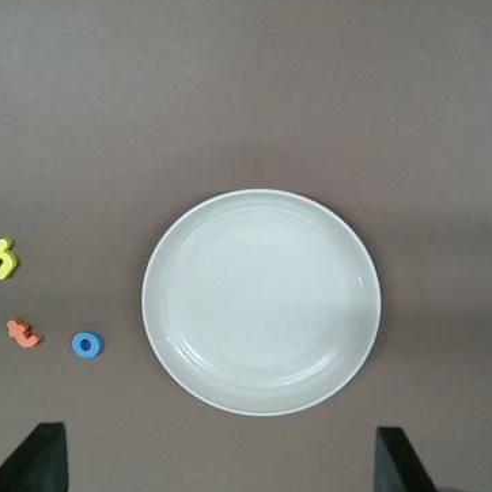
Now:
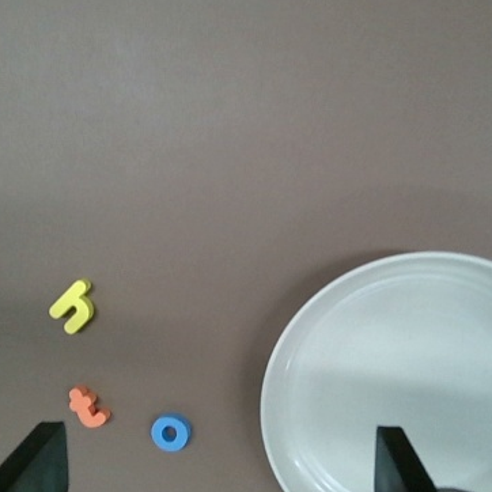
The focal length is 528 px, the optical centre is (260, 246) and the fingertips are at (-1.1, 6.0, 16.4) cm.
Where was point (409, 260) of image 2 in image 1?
[236, 196]
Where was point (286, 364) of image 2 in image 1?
[158, 282]
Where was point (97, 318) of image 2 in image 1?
[19, 265]
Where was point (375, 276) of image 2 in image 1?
[212, 211]
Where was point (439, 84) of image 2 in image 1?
[248, 65]
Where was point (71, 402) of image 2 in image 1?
[9, 331]
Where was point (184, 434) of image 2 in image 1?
[96, 343]
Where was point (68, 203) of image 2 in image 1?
out of view
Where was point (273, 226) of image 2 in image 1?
[138, 182]
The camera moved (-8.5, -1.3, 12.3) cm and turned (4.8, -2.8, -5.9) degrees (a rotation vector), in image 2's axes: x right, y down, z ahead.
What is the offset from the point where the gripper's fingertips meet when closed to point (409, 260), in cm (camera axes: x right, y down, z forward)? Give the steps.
In image 1: (236, 196)
Lens distortion: small
Corrected for the turn = (236, 196) rotated by (-4.8, 2.8, 5.9) degrees = (265, 239)
Disparity in x = 265 − 409 = -144 px
Pixels from centre = 265 − 260 = 5 px
Depth = (focal length × move right − pixels from centre × move ahead) ÷ disparity = (528 × (-8.5) − 5 × 12.3) ÷ (-144) = (-4488 − 61.5) ÷ (-144) = -4549.5 ÷ (-144) = 31.6 cm
Right of the camera = (x − centre x) × depth ÷ focal length = (409 − 260) × 31.6 ÷ 528 = 8.9 cm
Down from the camera = (y − centre y) × depth ÷ focal length = (260 − 246) × 31.6 ÷ 528 = 0.8 cm
Offset = (right, down, depth) − fingertips = (8.9, 0.8, 31.6) − (-1.1, 6.0, 16.4) = (10.0, -5.2, 15.2) cm
Would the fingertips close on that exact spot? no
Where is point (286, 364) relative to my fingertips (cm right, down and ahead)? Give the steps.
In image 1: (158, 282)
Lens distortion: small
Corrected for the turn = (158, 282) rotated by (-4.8, 2.8, 5.9) degrees = (178, 317)
Disparity in x = 178 − 286 = -108 px
Pixels from centre = 178 − 260 = -82 px
Depth = (focal length × move right − pixels from centre × move ahead) ÷ disparity = (528 × (-8.5) − (-82) × 12.3) ÷ (-108) = (-4488 − (-1008.6)) ÷ (-108) = -3479.4 ÷ (-108) = 32.2 cm
Right of the camera = (x − centre x) × depth ÷ focal length = (286 − 260) × 32.2 ÷ 528 = 1.6 cm
Down from the camera = (y − centre y) × depth ÷ focal length = (364 − 246) × 32.2 ÷ 528 = 7.2 cm
Offset = (right, down, depth) − fingertips = (1.6, 7.2, 32.2) − (-1.1, 6.0, 16.4) = (2.7, 1.2, 15.8) cm
Would the fingertips close on that exact spot? no
